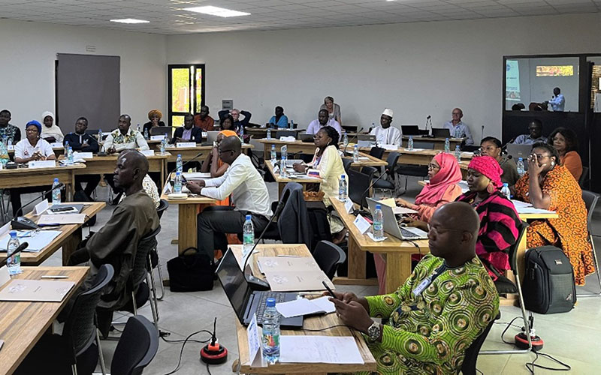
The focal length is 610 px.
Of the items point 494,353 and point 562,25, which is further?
point 562,25

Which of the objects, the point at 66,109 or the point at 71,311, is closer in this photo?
the point at 71,311

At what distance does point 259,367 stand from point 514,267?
2588mm

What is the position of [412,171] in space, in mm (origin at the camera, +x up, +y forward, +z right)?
(245, 9305, 1691)

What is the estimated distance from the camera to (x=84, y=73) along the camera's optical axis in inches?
541

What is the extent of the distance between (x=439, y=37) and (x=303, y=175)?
6.77 metres

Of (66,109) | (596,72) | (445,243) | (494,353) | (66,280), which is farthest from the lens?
(66,109)

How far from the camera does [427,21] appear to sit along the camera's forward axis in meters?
12.2

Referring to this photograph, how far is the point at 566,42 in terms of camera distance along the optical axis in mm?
10930

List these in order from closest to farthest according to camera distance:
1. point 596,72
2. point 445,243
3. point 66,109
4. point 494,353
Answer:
point 445,243 < point 494,353 < point 596,72 < point 66,109

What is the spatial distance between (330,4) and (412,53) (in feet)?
10.5

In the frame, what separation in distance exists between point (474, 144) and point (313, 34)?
4.38 metres

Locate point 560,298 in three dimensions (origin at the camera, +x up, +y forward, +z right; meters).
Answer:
(-0.81, 4.49, 1.90)

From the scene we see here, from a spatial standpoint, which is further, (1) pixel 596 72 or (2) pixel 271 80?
(2) pixel 271 80

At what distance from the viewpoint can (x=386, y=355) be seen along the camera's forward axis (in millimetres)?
2398

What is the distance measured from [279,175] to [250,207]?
4.81 feet

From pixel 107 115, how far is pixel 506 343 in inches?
477

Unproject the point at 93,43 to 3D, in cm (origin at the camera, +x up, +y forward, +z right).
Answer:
(328, 1391, -469)

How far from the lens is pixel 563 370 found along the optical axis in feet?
11.8

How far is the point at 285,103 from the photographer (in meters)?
14.4

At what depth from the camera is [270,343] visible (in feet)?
6.75

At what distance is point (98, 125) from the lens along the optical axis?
14.0 metres

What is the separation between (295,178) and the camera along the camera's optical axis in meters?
6.58
